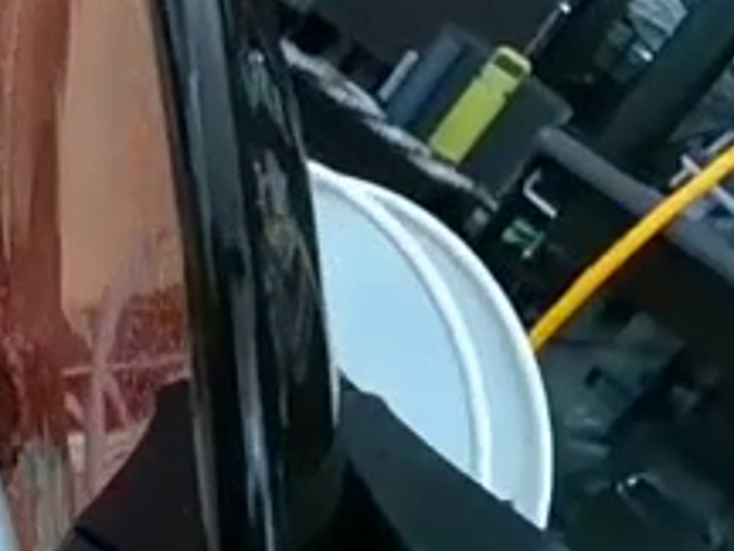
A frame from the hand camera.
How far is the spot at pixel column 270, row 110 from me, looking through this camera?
8.4 cm
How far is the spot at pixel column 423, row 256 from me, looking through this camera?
38.2 cm
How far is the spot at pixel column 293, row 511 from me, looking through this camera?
7.9 cm
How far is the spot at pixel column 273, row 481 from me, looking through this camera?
7.8 cm
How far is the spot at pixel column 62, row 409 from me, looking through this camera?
14.0 cm
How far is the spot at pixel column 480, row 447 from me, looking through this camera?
36.3 cm
